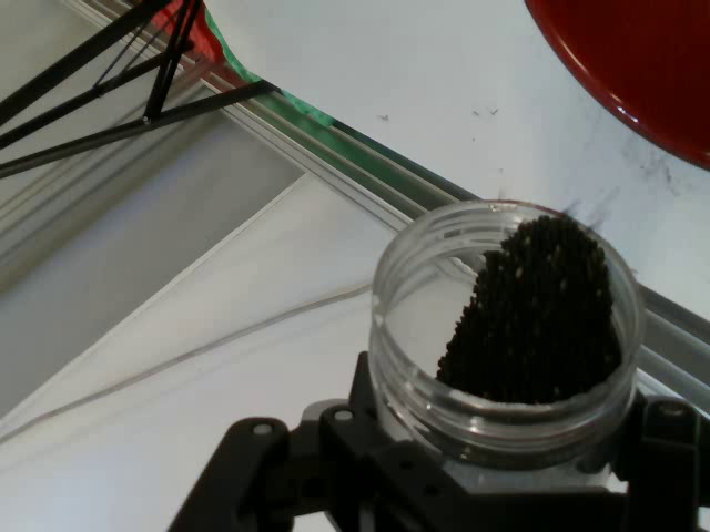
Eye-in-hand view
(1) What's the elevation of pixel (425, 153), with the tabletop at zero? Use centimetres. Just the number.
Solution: 0.0
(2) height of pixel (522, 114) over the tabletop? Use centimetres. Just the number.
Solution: 0.0
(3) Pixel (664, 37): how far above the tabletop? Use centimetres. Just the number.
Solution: 3.3
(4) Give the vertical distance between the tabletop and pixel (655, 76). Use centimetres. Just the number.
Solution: 4.4
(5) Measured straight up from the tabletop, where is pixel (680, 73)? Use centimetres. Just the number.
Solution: 3.9
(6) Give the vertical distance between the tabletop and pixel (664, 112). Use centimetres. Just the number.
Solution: 5.3
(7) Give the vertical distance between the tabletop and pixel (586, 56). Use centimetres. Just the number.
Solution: 5.4
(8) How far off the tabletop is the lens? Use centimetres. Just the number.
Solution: 20.8
